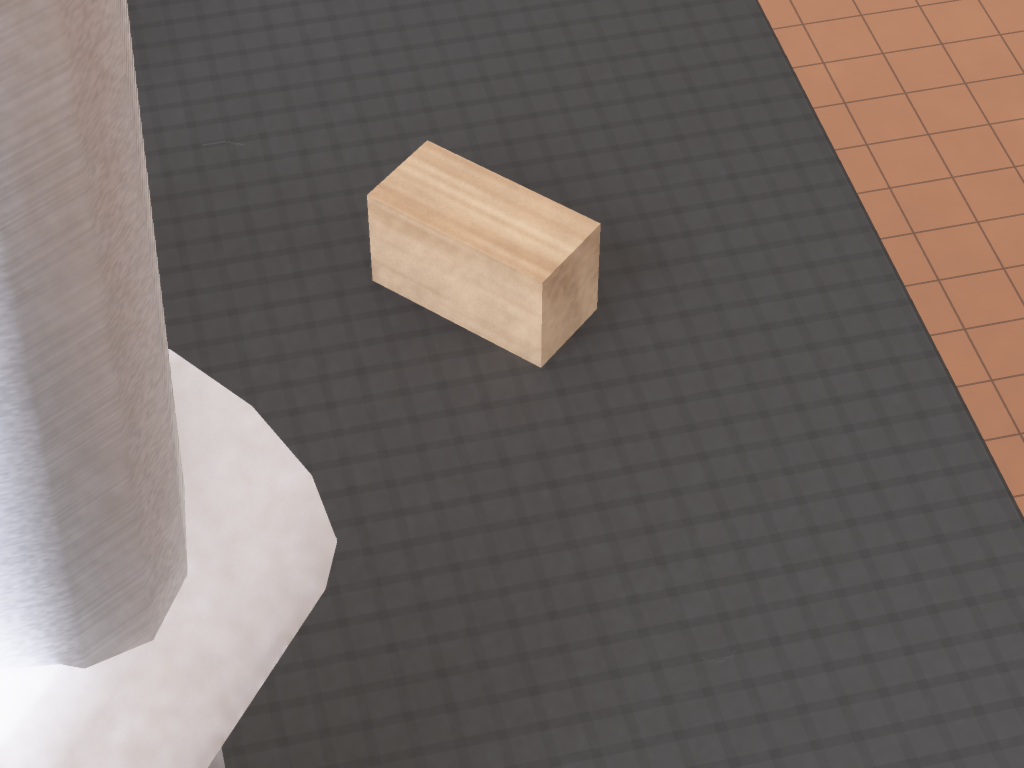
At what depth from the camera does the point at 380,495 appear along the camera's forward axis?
1.926ft

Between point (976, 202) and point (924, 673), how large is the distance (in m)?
1.371

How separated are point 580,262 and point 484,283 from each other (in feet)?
0.091

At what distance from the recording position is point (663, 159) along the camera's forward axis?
0.678 metres

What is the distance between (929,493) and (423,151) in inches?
6.88

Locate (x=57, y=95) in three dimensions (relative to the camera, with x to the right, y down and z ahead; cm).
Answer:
(-5.4, -3.4, 25.6)

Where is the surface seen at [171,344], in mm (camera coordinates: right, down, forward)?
(-98, -11, 625)

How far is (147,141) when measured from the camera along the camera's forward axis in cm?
68.4

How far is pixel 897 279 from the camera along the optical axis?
2.108 ft

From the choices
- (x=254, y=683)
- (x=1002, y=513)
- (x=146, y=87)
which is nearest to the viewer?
(x=254, y=683)

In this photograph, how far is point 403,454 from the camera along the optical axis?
23.50 inches

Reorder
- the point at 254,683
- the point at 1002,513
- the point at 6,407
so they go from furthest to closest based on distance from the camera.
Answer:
the point at 1002,513 → the point at 254,683 → the point at 6,407

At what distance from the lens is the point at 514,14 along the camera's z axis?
727 mm

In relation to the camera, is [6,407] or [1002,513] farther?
[1002,513]

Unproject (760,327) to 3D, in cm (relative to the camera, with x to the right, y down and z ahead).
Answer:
(7.2, -1.6, 62.9)

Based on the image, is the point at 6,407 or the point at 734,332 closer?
the point at 6,407

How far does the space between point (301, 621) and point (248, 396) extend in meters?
0.228

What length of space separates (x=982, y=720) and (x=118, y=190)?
32.8 cm

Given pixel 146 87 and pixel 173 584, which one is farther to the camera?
pixel 146 87

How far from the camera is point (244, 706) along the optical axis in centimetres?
37.7

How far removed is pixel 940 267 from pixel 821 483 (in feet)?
4.135

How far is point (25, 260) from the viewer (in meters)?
0.269

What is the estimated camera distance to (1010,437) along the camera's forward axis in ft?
5.536
